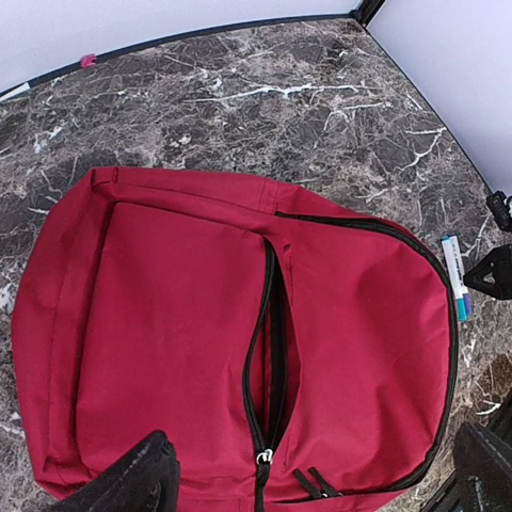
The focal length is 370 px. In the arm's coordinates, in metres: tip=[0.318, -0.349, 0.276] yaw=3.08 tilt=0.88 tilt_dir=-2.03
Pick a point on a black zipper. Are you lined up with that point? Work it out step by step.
Black zipper: pixel (369, 224)
Spot straight below the gripper: (212, 414)
Offset right in the picture ≈ 0.152 m
Offset up in the picture ≈ 0.187 m
Picture right, in the arm's axes = (cos(yaw), sin(yaw)) = (cos(3.08), sin(3.08)) = (-0.998, 0.062)
Picture up, in the arm's axes = (-sin(yaw), cos(yaw)) = (-0.062, -0.998)
Move = offset right · picture right + offset up · picture up = 0.152 · (-0.998, 0.062) + 0.187 · (-0.062, -0.998) = (-0.163, -0.177) m
Goal = tip + move = (0.318, -0.349) + (-0.163, -0.177) = (0.155, -0.526) m
Length of the move = √((-0.163)² + (-0.177)²) = 0.241 m
Lined up (within 0.02 m)? 0.241 ≥ 0.02, so no
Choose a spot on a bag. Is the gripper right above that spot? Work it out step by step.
Bag: pixel (251, 319)
Spot straight below the gripper: (212, 414)
Offset right in the picture ≈ 0.030 m
Offset up in the picture ≈ 0.078 m
Picture right, in the arm's axes = (cos(yaw), sin(yaw)) = (cos(3.08), sin(3.08)) = (-0.998, 0.062)
Picture up, in the arm's axes = (-sin(yaw), cos(yaw)) = (-0.062, -0.998)
Move = offset right · picture right + offset up · picture up = 0.030 · (-0.998, 0.062) + 0.078 · (-0.062, -0.998) = (-0.035, -0.076) m
Goal = tip + move = (0.318, -0.349) + (-0.035, -0.076) = (0.283, -0.425) m
Length of the move = √((-0.035)² + (-0.076)²) = 0.084 m
Lined up (within 0.02 m)? 0.084 ≥ 0.02, so no
